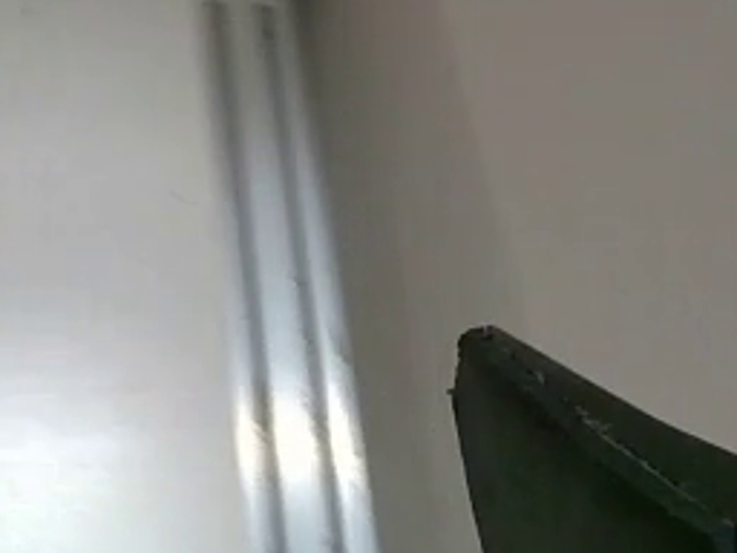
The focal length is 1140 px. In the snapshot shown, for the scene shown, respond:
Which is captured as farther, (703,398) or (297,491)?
(297,491)

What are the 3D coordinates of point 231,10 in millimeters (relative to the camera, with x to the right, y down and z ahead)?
(-80, -154, 647)

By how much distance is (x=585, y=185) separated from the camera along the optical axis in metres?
0.421

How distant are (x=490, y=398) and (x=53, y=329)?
420 millimetres

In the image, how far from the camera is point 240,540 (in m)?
0.526

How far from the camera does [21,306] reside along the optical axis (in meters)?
0.521

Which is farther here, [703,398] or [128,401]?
[128,401]

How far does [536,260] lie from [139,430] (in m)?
0.200

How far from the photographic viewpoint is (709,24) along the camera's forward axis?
0.369 meters

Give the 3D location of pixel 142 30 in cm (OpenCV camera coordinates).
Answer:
(-12.6, -13.7, 61.5)

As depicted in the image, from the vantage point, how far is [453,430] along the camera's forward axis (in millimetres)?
498

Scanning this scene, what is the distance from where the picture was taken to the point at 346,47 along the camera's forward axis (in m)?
0.612

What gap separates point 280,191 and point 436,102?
12.5cm

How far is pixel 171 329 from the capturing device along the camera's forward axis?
551mm

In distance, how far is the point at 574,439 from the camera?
0.112m

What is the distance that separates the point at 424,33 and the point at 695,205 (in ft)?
0.639

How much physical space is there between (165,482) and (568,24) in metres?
0.264

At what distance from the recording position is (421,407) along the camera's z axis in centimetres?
52.2

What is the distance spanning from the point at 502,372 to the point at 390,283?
1.379 feet

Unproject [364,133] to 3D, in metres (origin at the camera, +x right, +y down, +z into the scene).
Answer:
(-0.004, -0.074, 0.589)
